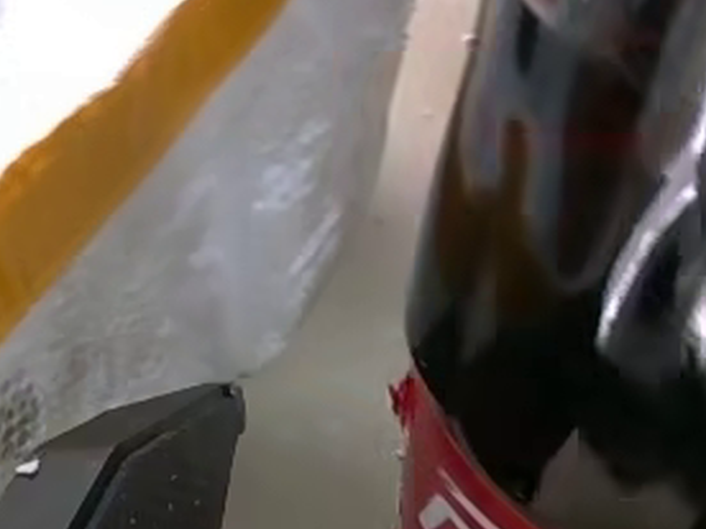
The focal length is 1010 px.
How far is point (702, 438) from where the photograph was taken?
0.059 m

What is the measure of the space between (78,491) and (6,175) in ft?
0.119

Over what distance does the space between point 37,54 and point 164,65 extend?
0.54 inches

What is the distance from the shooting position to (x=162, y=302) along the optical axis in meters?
0.142

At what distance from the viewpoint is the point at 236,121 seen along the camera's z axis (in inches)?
5.67

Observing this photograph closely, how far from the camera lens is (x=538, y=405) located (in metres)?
0.065

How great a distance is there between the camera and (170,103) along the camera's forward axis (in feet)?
0.402

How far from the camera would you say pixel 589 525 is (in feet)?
0.211

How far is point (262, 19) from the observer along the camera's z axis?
14.0 centimetres

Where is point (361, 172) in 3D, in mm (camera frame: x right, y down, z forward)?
(2, -19, 213)

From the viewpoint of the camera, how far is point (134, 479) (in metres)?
0.078

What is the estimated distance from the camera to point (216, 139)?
13.9cm

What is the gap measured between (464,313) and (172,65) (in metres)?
0.064

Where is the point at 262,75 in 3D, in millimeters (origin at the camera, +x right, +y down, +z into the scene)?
(-12, -26, 147)

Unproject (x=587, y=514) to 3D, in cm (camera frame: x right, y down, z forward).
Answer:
(1.5, 1.7, 6.4)
